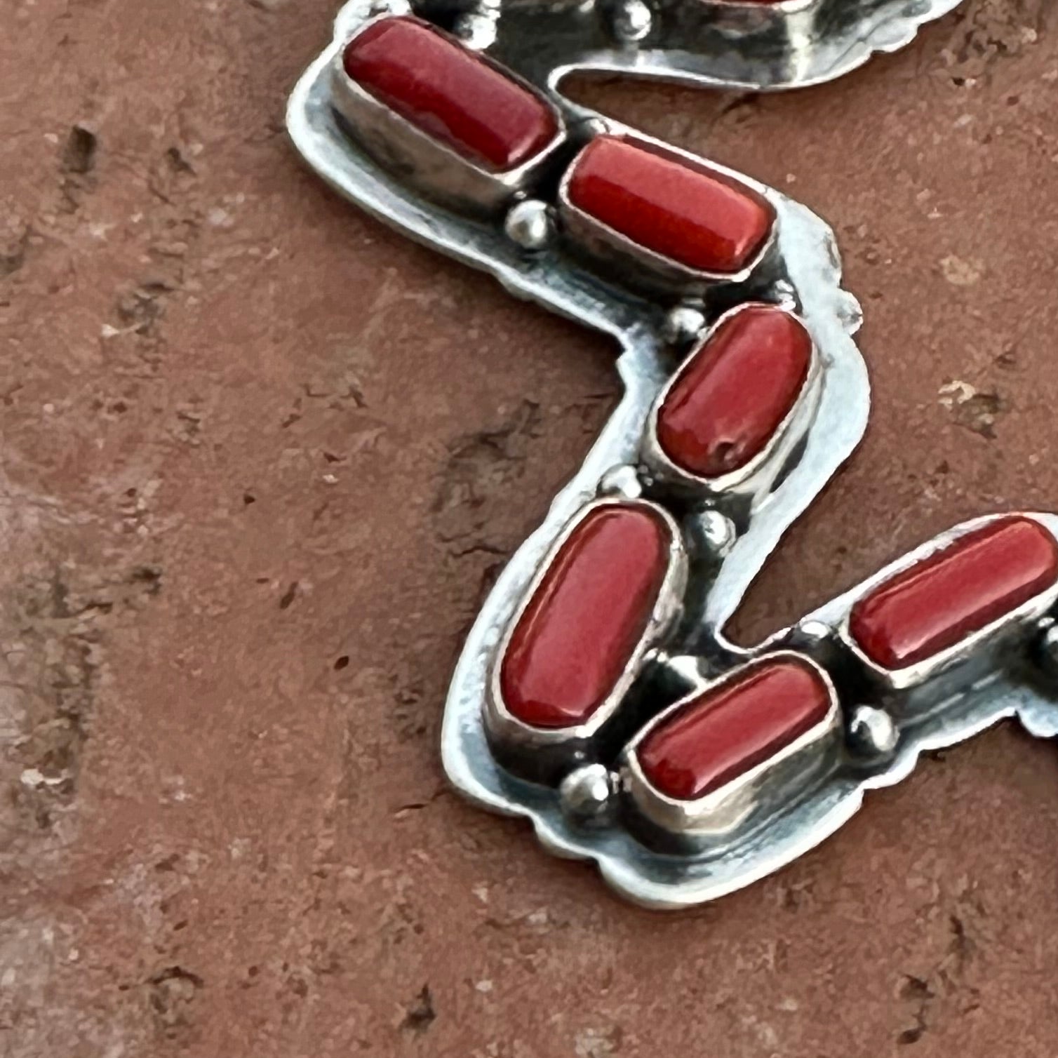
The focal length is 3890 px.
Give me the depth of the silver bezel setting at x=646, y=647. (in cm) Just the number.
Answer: 15.0
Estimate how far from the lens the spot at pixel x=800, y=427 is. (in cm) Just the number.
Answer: 15.7
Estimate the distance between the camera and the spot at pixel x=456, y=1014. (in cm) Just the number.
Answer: 14.5
